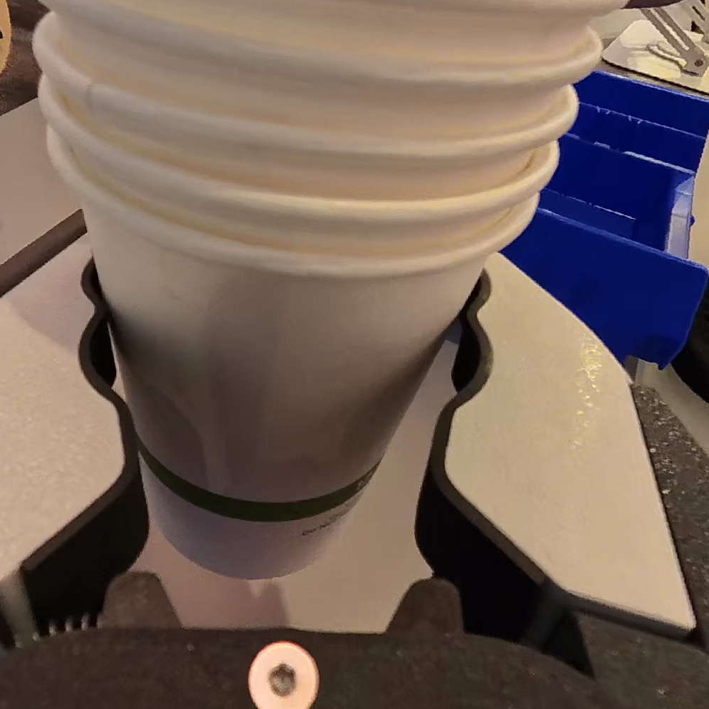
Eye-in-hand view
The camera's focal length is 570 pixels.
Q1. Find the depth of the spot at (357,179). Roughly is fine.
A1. Roughly 7cm

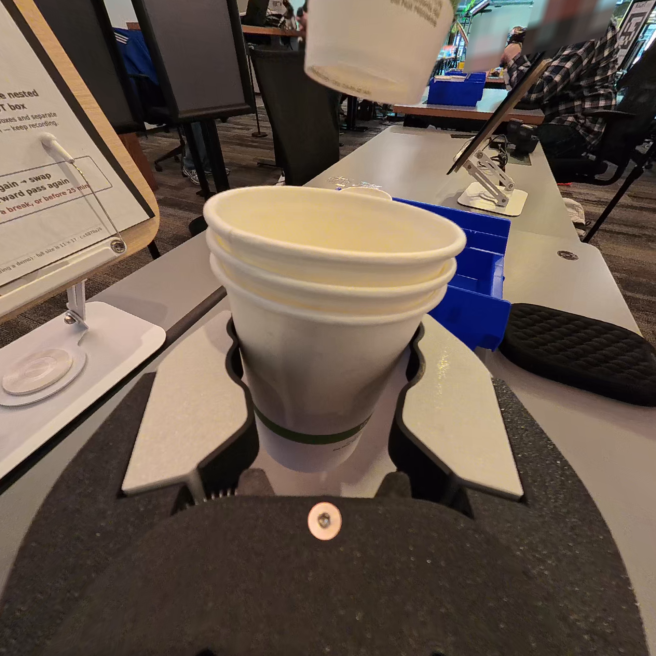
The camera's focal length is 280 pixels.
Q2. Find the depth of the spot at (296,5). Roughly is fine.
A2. Roughly 287cm

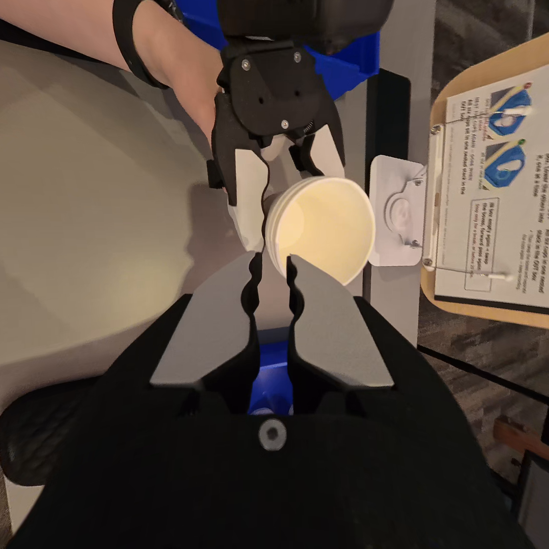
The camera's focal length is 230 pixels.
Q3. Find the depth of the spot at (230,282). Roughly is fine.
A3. Roughly 10cm

